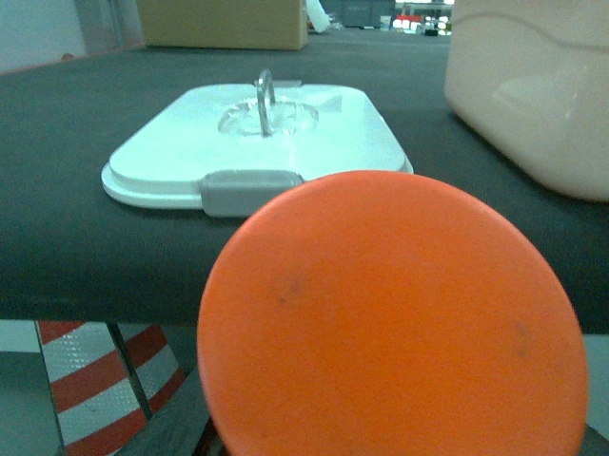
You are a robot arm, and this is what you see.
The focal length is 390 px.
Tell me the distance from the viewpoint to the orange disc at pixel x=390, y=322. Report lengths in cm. 6.4 cm.
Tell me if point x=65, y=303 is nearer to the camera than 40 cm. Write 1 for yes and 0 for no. 1
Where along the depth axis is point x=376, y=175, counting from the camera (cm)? 7.5 cm.
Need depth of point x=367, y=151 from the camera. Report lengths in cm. 31.7 cm.
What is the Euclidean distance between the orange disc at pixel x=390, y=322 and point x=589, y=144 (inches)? 9.7 in.
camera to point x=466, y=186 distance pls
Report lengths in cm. 28.8 cm.
